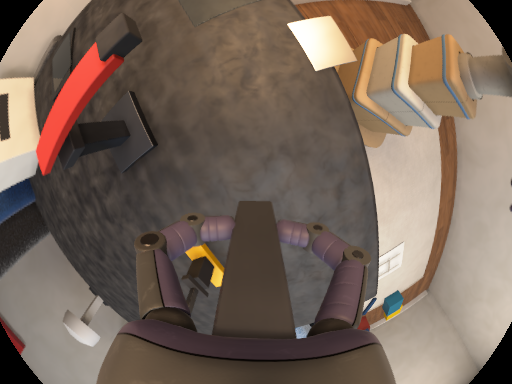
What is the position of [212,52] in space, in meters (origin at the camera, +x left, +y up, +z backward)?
(0.069, 0.221, -0.205)

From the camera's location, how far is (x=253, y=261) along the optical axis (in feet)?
0.27

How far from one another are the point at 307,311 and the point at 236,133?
52.3 centimetres

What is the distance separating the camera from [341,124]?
9.63 inches

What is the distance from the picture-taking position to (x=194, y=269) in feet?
0.94

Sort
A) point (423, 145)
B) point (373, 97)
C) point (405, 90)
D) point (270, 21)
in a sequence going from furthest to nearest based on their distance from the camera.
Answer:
point (423, 145) → point (373, 97) → point (405, 90) → point (270, 21)

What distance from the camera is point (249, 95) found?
23.3 centimetres

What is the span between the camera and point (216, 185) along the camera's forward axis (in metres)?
0.28

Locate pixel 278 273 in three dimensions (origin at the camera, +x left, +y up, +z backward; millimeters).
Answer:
(-10, -38, -74)

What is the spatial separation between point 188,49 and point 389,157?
53.59 inches

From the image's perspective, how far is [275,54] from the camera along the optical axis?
0.21 metres

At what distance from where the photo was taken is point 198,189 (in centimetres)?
28.8

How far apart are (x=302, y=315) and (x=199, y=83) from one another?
0.64 meters

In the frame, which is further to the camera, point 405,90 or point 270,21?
point 405,90

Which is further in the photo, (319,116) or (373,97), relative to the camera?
(373,97)

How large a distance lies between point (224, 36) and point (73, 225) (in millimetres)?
683

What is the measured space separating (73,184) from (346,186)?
2.196ft

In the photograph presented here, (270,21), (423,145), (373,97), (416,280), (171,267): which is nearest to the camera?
(171,267)

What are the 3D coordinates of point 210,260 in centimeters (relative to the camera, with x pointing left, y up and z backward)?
(9.2, -13.9, -32.3)

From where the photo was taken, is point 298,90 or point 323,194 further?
point 323,194

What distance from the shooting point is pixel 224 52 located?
20.6 centimetres

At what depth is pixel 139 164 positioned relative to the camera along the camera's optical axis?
0.27 m

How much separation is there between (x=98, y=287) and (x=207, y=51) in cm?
94.9
